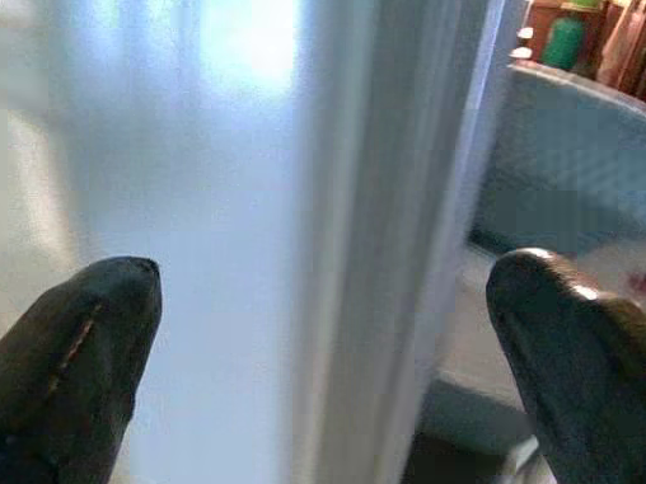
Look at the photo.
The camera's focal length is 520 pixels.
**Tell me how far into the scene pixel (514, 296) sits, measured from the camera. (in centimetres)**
Pixel (514, 296) sits about 9.3 cm away.

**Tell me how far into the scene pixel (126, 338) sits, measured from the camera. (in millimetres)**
About 77 mm from the camera.

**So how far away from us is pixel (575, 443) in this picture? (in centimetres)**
It's 7.6 cm away.

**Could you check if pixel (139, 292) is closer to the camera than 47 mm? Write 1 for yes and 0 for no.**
0

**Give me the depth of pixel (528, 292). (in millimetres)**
Its depth is about 89 mm.

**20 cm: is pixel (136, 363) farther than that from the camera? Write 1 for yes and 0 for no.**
0

